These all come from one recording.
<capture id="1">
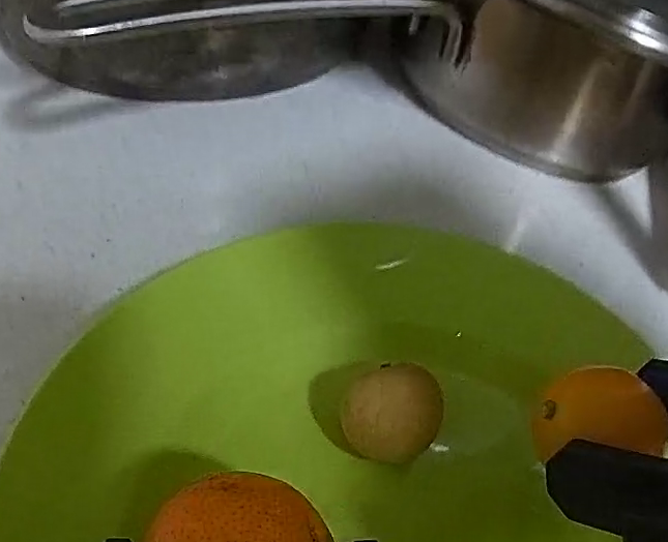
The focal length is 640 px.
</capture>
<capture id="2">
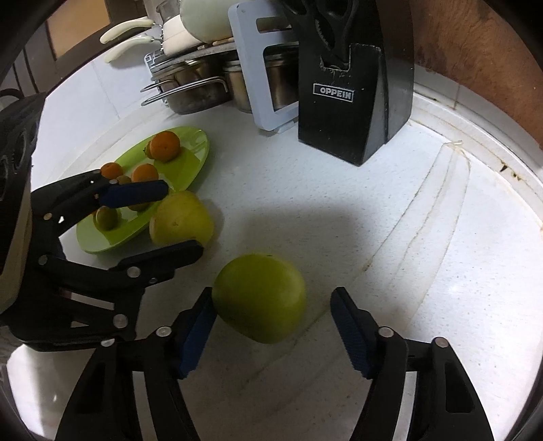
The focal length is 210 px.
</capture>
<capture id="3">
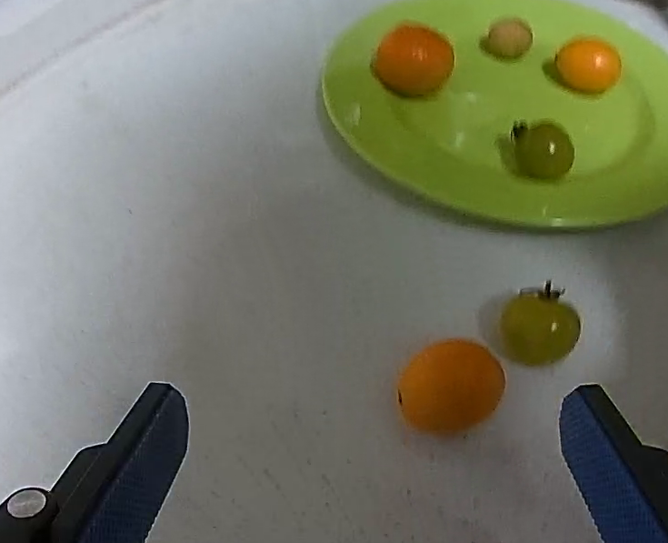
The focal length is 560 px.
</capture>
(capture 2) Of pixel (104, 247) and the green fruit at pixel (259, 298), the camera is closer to the green fruit at pixel (259, 298).
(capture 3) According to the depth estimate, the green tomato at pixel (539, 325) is 7.3 inches from the camera.
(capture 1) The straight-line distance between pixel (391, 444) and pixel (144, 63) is 7.3 inches.
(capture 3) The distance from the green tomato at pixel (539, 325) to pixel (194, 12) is 14.2 inches.
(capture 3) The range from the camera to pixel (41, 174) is 11.6 inches.
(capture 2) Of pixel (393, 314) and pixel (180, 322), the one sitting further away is pixel (393, 314).
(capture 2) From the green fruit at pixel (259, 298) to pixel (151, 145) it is 9.5 inches.
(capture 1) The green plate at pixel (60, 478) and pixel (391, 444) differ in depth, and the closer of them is the green plate at pixel (60, 478).
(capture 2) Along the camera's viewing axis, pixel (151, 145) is 8.5 inches out.
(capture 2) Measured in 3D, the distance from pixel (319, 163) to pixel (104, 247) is 9.2 inches.
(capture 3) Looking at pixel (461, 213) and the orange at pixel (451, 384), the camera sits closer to the orange at pixel (451, 384).
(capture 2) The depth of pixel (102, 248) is 6.1 inches.
